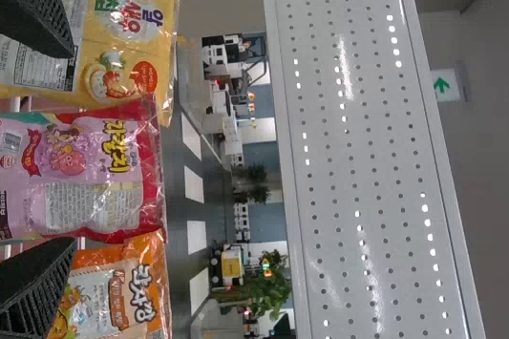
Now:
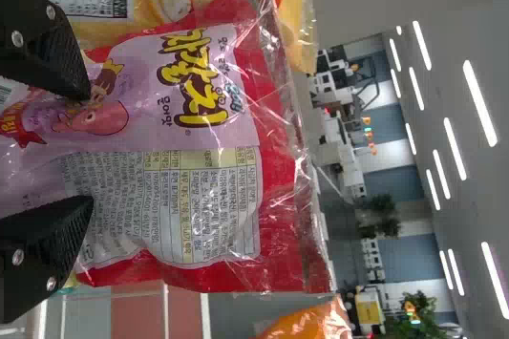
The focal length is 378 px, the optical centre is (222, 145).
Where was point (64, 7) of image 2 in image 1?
[37, 82]
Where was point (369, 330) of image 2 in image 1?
[229, 282]
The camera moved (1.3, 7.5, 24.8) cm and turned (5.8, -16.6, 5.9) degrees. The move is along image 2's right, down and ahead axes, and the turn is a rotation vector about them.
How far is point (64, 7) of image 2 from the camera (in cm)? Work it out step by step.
In image 1: (37, 82)
Lens distortion: small
With the camera's turn undone = (37, 82) rotated by (-5.8, 16.6, -5.9) degrees = (157, 137)
Parallax in y = 137 - 7 = 130 px
Pixels from centre = 137 - 145 = -8 px
Depth = (focal length × move down - pixels from centre × move ahead) / parallax = (378 × 7.5 - (-8) × 24.8) / 130 = (2835 - (-198.4)) / 130 = 3033.4 / 130 = 23.3 cm
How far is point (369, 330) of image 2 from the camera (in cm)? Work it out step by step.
In image 1: (229, 282)
Lens distortion: small
With the camera's turn undone = (229, 282) rotated by (-5.8, 16.6, -5.9) degrees = (363, 329)
Parallax in x = 363 - 369 = -6 px, too small to triangulate
Depth ≈ 583.0 cm
